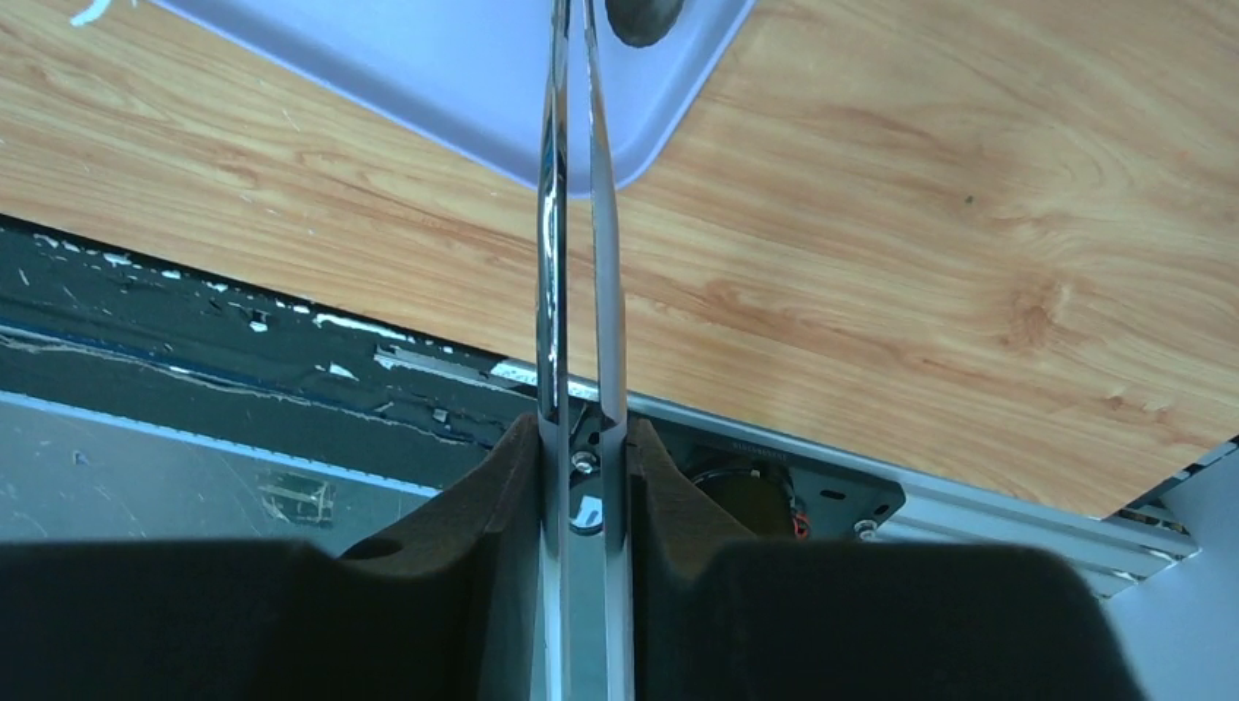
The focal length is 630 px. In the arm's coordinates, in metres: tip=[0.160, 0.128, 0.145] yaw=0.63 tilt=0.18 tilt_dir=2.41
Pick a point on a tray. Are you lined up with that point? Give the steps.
Tray: at (436, 62)
Going straight down, the gripper lands at: (611, 186)
Gap right in the picture ~ -0.061 m
Gap up in the picture ~ 0.048 m
Picture right, in the arm's axes = (cos(yaw), sin(yaw)) = (cos(0.63), sin(0.63)) = (0.808, 0.589)
Picture up, in the arm's axes = (-sin(yaw), cos(yaw)) = (-0.589, 0.808)
Move = gap right * picture right + gap up * picture up = -0.061 * (0.808, 0.589) + 0.048 * (-0.589, 0.808) = (-0.078, 0.003) m
Target = tip + move = (0.160, 0.128) + (-0.078, 0.003) = (0.082, 0.131) m
Length of the move = sqrt((-0.078)**2 + 0.003**2) = 0.078 m
Lined up (within 0.02 m)? 0.078 >= 0.02, so no
